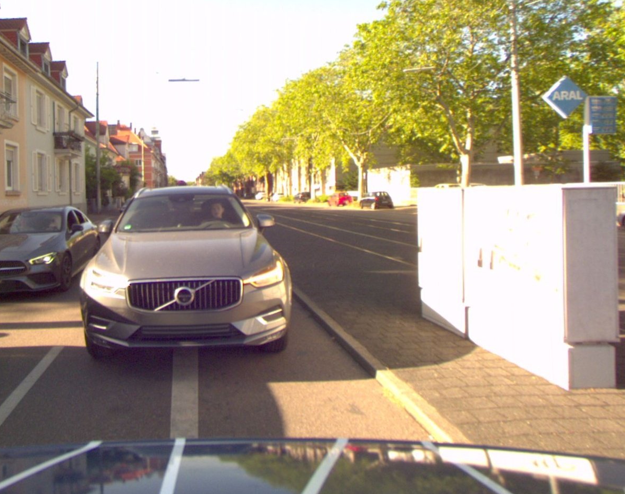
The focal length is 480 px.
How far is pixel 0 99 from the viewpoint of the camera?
15.9 meters

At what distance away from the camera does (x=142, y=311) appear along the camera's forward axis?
367 centimetres

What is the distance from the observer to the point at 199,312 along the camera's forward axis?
145 inches

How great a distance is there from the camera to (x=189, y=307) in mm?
3786

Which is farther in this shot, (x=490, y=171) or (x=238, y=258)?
(x=490, y=171)

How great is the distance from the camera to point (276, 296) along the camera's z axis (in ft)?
13.8

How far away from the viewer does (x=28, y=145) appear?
1907 centimetres

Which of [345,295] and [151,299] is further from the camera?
[345,295]

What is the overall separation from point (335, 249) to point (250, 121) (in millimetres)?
66066

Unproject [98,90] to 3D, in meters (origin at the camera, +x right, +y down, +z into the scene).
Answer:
(-16.81, -12.35, 34.29)

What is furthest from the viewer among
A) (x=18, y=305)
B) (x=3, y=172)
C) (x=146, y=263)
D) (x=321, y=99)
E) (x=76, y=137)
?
(x=321, y=99)

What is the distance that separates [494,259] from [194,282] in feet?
8.08

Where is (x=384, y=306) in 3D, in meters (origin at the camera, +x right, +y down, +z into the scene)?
(0.84, 0.77, 7.00)

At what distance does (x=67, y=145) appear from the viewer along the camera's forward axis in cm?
2611

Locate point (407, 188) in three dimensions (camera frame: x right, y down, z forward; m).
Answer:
(7.64, -5.28, 45.83)

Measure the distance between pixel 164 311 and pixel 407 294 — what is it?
4.76 m

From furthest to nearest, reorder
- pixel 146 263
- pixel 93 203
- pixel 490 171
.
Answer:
1. pixel 490 171
2. pixel 93 203
3. pixel 146 263

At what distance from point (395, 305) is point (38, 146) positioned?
20376mm

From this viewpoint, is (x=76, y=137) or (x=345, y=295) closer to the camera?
(x=345, y=295)

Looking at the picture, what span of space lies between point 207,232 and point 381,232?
1220cm

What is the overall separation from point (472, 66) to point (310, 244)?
74.1 ft

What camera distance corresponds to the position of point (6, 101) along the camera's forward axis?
554 inches

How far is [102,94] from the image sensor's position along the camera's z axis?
3348 cm
